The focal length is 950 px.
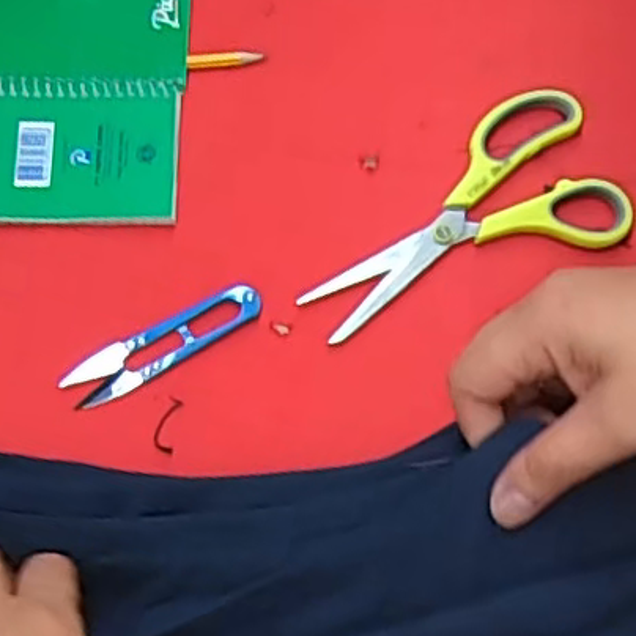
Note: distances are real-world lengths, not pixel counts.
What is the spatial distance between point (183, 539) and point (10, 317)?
150mm

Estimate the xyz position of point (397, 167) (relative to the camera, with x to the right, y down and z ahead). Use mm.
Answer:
(43, -82, 521)

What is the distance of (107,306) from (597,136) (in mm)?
277

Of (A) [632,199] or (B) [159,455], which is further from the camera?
(A) [632,199]

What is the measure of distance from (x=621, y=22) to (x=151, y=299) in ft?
1.033

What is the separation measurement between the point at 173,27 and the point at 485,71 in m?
0.177

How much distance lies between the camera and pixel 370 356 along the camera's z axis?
47.8 centimetres

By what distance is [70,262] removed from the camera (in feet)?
1.589

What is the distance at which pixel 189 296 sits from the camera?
48.1 centimetres

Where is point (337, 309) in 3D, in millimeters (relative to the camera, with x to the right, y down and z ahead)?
(10, -4, 483)

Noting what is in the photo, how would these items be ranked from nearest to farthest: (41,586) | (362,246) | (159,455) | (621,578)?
(41,586), (621,578), (159,455), (362,246)

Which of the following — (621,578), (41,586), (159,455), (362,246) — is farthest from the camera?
(362,246)

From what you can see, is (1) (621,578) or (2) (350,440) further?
(2) (350,440)

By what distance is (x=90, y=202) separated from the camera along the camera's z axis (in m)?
0.490

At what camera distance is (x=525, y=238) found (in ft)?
1.652

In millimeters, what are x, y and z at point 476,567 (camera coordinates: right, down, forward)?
(64, 102, 394)

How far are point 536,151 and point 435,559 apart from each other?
0.234 metres

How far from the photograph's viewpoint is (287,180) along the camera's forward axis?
508mm

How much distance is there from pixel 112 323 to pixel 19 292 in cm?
5.1

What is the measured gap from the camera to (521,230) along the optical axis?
1.646ft

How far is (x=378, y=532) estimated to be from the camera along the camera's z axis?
1.333ft

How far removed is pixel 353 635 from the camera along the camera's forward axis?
39.0 cm

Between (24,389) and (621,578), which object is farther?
(24,389)
